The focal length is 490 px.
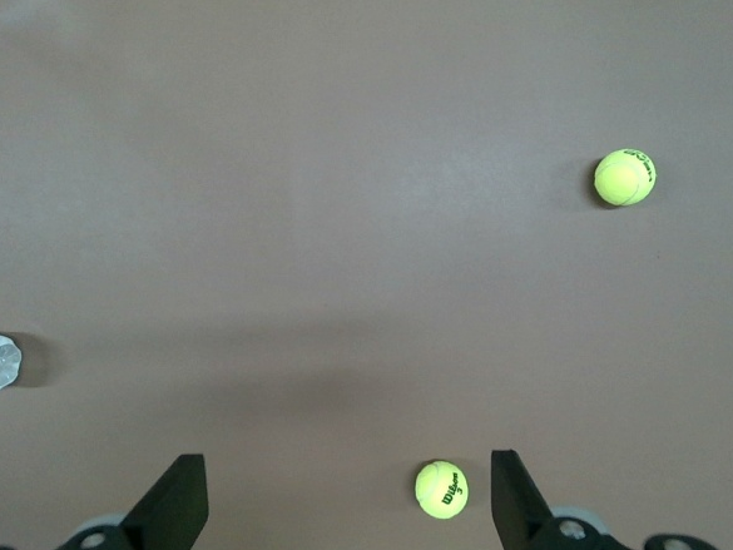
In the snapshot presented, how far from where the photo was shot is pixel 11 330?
0.674 meters

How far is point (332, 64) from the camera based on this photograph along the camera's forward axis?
2.027ft

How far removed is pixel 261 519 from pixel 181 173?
485 millimetres

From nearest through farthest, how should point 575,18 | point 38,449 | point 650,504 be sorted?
point 575,18 → point 650,504 → point 38,449

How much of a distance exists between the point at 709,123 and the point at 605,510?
52.5 centimetres

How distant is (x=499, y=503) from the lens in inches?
5.94

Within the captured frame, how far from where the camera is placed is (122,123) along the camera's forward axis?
64.1 centimetres

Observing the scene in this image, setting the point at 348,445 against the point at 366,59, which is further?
the point at 348,445

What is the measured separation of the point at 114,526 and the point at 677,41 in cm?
73.8

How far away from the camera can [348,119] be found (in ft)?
2.040

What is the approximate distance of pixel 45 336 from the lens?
0.672m

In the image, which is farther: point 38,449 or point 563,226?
point 38,449

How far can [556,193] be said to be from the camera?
61.2 centimetres

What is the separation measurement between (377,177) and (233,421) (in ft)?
1.255

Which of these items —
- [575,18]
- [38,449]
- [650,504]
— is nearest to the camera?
[575,18]

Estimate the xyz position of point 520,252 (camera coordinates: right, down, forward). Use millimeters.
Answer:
(199, -29, 621)

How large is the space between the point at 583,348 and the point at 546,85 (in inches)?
13.42

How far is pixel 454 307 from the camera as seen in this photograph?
633 millimetres

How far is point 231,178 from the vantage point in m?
0.638

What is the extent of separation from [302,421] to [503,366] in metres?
0.280

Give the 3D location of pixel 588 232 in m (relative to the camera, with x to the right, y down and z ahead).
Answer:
(0.285, -0.055, 0.613)

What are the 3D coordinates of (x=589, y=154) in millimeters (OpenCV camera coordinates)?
(283, -153, 606)

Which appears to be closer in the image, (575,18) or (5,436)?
(575,18)
